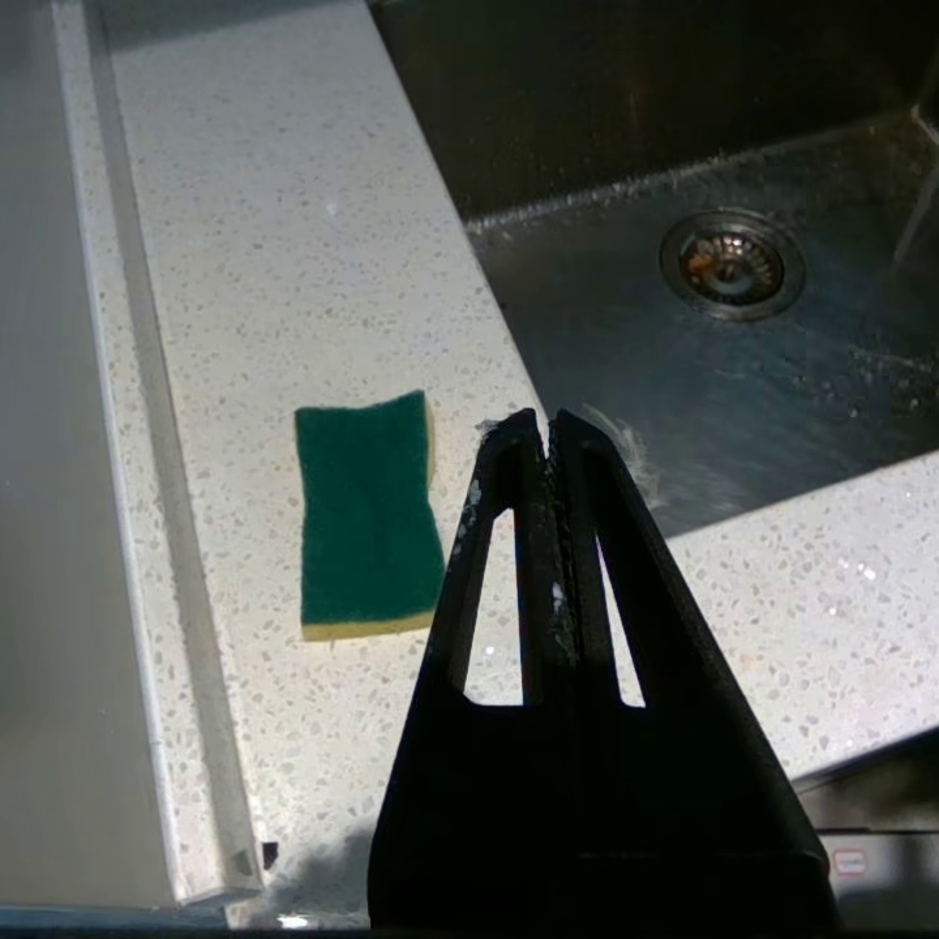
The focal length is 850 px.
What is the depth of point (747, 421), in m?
0.633
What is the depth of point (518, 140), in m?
0.662
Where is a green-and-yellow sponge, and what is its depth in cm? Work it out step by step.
Pixel: (367, 515)
Endpoints: (303, 523), (432, 510)
Size in pixels = √((432 − 303)² + (523 − 510)²) = 130 px
True size ≈ 5.3 cm
Depth = focal length × true size ÷ size in pixels = 850 × 5.3 ÷ 130 = 34.7 cm
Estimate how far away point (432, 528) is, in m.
0.332
